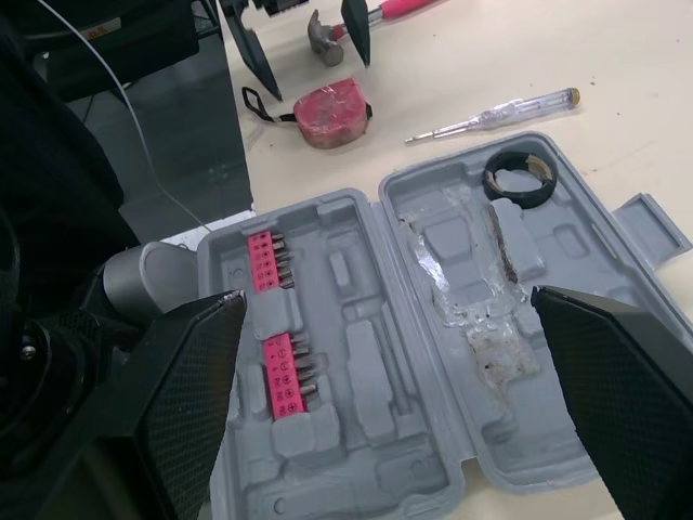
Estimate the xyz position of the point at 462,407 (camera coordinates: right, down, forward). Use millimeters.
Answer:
(57, 74, 210)

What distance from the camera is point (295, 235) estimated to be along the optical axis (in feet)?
0.959

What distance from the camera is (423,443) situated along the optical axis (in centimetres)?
20.8

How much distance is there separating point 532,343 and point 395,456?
0.093m

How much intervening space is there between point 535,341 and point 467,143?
6.43 inches

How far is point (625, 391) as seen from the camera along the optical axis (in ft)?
0.222

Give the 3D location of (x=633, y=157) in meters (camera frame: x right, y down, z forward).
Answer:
(0.196, -0.071, 0.287)

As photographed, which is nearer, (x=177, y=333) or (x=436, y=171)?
(x=177, y=333)

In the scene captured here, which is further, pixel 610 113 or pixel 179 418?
pixel 610 113

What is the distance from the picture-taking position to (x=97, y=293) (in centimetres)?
35.5

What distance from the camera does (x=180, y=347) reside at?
0.068 m

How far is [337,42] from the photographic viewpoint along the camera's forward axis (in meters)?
0.389

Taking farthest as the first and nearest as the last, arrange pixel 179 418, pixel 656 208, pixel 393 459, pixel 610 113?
pixel 610 113 → pixel 656 208 → pixel 393 459 → pixel 179 418

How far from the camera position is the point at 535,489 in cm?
18.4

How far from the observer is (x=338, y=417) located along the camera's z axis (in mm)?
219

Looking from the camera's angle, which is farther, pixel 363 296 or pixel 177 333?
pixel 363 296

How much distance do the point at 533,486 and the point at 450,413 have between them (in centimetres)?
4.7

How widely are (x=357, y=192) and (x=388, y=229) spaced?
0.032m

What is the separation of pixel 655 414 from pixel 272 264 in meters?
0.229

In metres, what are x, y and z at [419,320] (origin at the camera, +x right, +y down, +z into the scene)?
(0.040, 0.034, 0.240)

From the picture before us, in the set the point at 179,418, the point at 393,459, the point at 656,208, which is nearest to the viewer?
the point at 179,418

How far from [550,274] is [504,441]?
9.8cm

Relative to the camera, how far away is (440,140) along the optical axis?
0.327m
